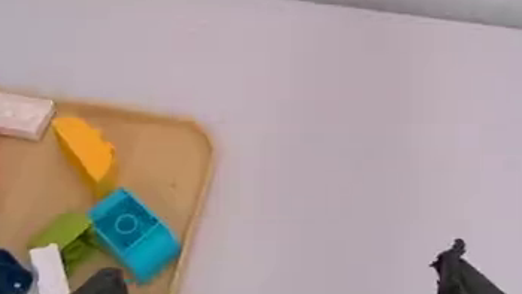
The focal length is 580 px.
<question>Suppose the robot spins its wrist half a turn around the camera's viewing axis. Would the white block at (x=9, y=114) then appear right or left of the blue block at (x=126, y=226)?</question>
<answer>Right</answer>
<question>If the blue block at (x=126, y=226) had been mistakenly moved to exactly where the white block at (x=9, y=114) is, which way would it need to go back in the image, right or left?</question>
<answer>Right</answer>
